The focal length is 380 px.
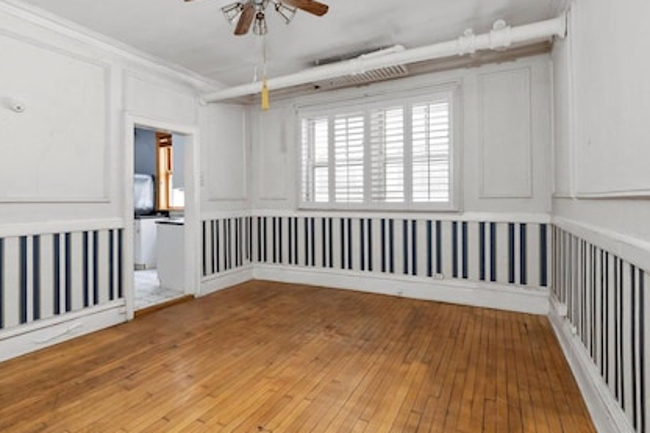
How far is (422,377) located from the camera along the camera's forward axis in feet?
9.07

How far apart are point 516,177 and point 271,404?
3539 millimetres

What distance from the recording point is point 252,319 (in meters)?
3.82

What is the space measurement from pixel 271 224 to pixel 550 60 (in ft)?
12.6

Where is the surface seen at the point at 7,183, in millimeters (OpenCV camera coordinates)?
(-2554, -259, 2609)

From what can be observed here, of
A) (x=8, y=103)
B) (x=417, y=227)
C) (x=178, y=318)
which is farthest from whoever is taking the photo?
(x=417, y=227)

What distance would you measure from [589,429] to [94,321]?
3718 mm

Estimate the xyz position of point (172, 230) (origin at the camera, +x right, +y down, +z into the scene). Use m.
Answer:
(-2.12, 0.19, 4.84)

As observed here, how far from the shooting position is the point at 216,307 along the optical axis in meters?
4.22

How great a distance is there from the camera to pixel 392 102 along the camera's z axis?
4847 mm

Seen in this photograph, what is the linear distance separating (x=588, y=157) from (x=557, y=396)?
1.47 meters

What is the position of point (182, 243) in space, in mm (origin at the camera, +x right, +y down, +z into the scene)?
(-1940, 351, 4738)

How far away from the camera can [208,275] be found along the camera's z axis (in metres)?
4.86

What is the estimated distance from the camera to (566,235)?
3482 millimetres

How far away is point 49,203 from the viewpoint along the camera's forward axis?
2.92 metres

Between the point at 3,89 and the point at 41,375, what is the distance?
2.20 meters

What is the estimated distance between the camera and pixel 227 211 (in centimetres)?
525

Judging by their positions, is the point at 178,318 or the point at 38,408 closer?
the point at 38,408

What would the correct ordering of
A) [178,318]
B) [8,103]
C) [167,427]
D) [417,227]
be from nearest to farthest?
1. [167,427]
2. [8,103]
3. [178,318]
4. [417,227]

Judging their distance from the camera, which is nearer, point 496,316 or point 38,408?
point 38,408

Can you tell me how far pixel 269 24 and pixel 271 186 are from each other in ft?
8.83

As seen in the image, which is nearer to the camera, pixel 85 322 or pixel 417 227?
pixel 85 322

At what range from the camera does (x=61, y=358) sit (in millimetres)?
2696
